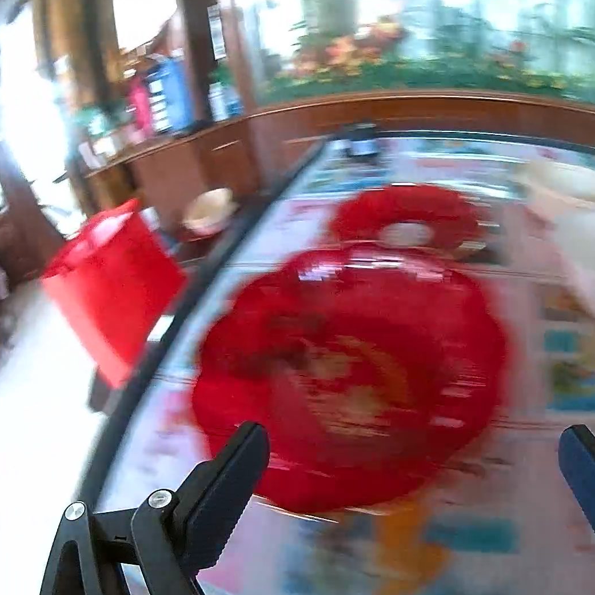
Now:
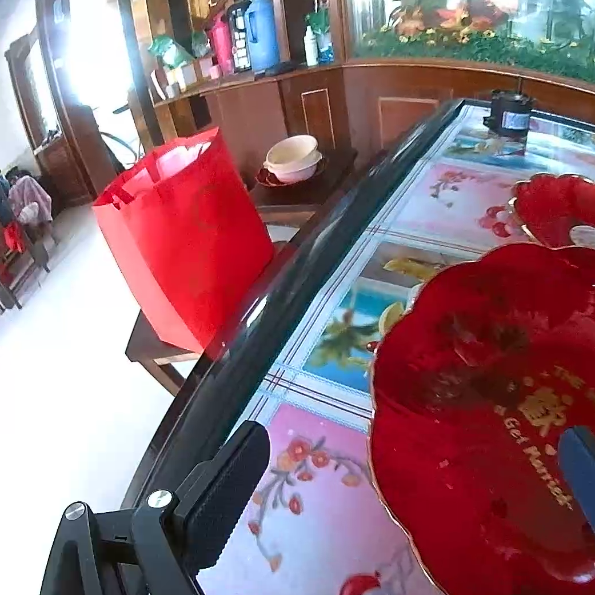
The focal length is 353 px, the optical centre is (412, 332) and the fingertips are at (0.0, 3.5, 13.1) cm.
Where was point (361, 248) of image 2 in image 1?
[219, 280]
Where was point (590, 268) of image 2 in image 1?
[365, 256]
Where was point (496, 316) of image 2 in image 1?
[295, 307]
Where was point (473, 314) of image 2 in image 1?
[275, 309]
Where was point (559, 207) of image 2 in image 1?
[379, 213]
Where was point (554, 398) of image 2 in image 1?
[342, 359]
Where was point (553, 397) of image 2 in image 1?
[341, 358]
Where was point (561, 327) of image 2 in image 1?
[345, 305]
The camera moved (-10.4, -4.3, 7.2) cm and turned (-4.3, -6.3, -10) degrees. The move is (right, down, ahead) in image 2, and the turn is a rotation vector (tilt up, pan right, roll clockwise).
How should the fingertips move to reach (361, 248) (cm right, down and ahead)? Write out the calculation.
Same point in image 1: (219, 280)
Lens distortion: too large to triangulate
Depth by eye ≈ 26.3 cm
Right of the camera ≈ -3.9 cm
Down from the camera ≈ -6.4 cm
From the fingertips = (right, down, depth) − fingertips = (-3.9, -6.4, 26.3) − (0.0, 3.5, 13.1) = (-3.9, -9.9, 13.2) cm
Is that point where the fingertips would close? no
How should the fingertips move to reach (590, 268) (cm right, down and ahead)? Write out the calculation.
Same point in image 1: (365, 256)
Lens distortion: too large to triangulate
Depth by eye ≈ 20.3 cm
Right of the camera ≈ 11.3 cm
Down from the camera ≈ -4.1 cm
From the fingertips = (right, down, depth) − fingertips = (11.3, -4.1, 20.3) − (0.0, 3.5, 13.1) = (11.3, -7.6, 7.2) cm
Is that point where the fingertips would close? no
